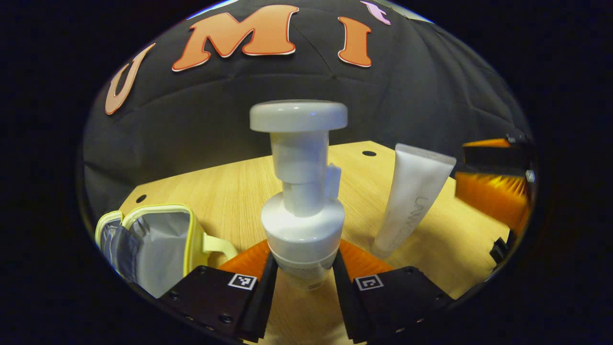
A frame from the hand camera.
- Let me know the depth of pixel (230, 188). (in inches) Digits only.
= 15
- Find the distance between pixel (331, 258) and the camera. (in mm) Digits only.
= 97
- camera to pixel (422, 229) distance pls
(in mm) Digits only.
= 218
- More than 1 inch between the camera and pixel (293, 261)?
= yep
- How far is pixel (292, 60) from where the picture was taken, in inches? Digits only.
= 14
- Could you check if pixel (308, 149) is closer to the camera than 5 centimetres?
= nope
